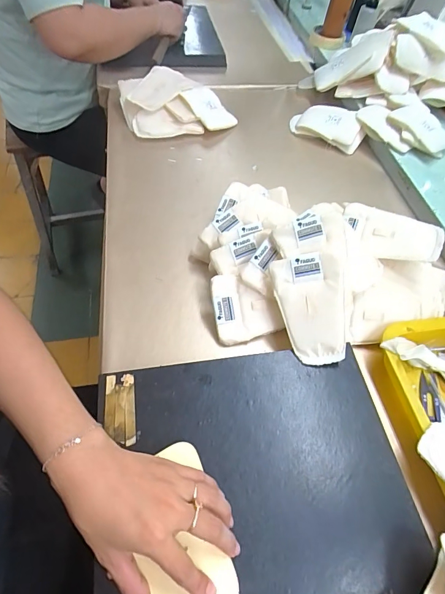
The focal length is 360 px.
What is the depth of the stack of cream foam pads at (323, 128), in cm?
73.1
